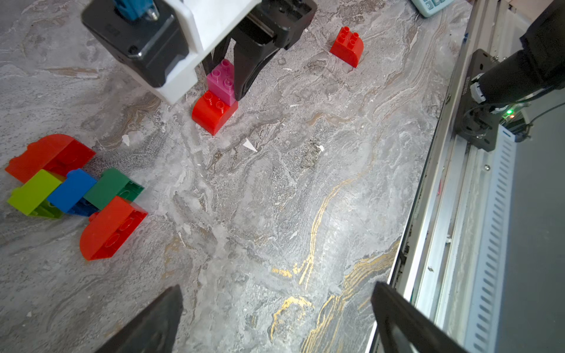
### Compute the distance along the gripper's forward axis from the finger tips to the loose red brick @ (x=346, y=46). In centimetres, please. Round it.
Around 28 cm

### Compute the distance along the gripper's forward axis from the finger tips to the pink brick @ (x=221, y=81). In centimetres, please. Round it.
Around 16 cm

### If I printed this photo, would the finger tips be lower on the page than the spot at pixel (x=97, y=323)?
No

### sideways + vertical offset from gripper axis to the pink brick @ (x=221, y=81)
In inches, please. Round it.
Left: 2 in; up: 3 in

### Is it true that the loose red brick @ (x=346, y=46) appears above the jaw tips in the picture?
Yes

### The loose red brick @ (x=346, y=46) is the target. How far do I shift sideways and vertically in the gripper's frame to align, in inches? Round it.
Right: 4 in; up: 5 in

